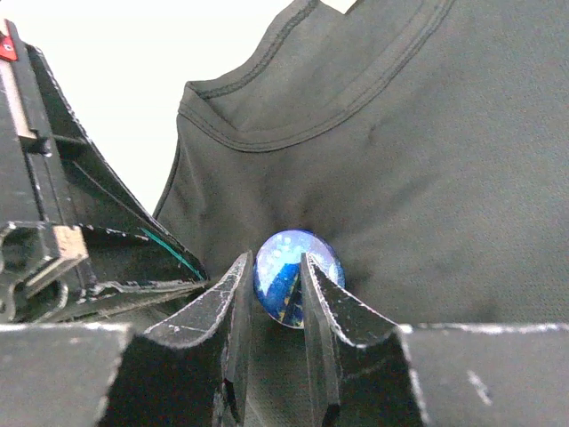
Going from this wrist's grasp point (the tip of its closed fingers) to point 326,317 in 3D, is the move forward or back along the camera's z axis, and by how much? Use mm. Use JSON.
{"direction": "back", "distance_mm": 65}

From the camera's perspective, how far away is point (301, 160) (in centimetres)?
18.2

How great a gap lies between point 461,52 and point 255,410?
19.5 cm

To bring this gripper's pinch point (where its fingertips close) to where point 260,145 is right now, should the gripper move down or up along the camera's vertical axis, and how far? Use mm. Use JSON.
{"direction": "up", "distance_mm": 59}

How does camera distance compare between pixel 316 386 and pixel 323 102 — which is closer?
pixel 316 386

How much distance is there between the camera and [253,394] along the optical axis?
6.41 inches

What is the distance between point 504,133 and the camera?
151 millimetres

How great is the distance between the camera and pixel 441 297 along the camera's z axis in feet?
0.475

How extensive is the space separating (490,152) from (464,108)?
0.025 m

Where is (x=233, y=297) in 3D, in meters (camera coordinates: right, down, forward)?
(-0.014, 0.023, 0.097)

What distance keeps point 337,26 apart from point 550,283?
0.164m

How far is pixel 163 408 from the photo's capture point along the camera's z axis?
0.151 feet

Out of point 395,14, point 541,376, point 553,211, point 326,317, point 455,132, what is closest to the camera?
point 541,376

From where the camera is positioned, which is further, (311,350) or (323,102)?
(323,102)

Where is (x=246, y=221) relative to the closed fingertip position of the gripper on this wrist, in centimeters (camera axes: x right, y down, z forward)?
(-1.7, -1.7, 3.4)

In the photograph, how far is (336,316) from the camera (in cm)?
8.4

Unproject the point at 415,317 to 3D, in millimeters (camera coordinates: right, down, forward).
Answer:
(56, 43, 146)

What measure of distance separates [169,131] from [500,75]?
0.596 ft

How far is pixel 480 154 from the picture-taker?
153 millimetres

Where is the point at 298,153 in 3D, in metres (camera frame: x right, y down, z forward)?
(0.008, -0.032, 0.184)

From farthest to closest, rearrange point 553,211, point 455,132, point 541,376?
point 455,132, point 553,211, point 541,376

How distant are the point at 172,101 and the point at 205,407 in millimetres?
201

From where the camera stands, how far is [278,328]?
16.5 centimetres

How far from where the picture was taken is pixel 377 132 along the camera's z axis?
171 millimetres

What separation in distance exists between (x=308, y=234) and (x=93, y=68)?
0.220 metres

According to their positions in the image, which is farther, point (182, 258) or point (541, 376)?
point (182, 258)

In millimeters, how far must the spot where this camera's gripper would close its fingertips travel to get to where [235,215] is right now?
48
